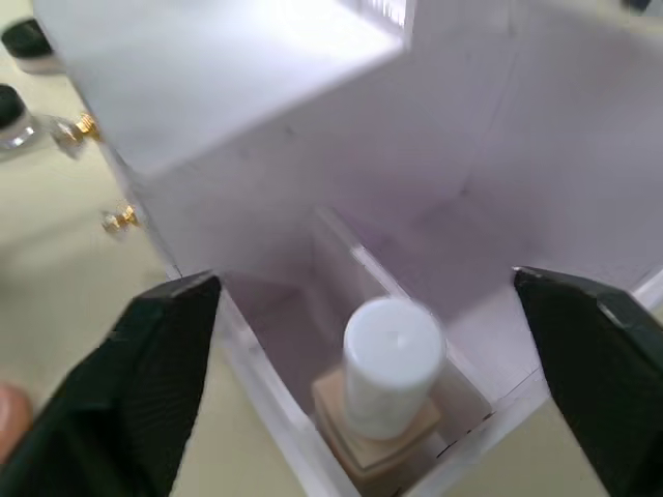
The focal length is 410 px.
Give the 3D distance separating the spot at (553, 25) and the spot at (343, 100).
A: 14.4cm B: 22.5cm C: 9.2cm D: 5.9cm

C

whether the spot at (441, 350) is farther from the viewer than the spot at (476, 226)
A: Yes B: No

B

What distance is the spot at (343, 100) from the camera at?
A: 14.7cm B: 24.6cm C: 41.1cm D: 8.8cm

A

the camera and the spot at (553, 25) more than 8cm apart?
A: No B: Yes

B

Determine whether the spot at (429, 379) or the spot at (228, 256) is closer to the camera.
A: the spot at (228, 256) B: the spot at (429, 379)

B

